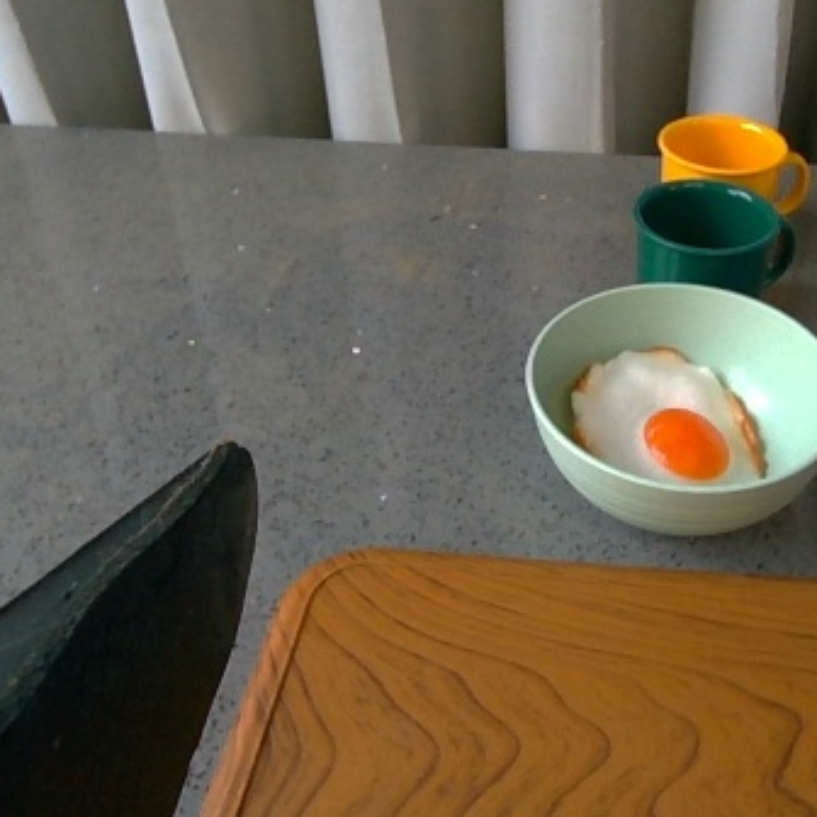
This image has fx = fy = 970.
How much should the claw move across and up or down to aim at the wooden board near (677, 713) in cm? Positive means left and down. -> -3.3, 21.3
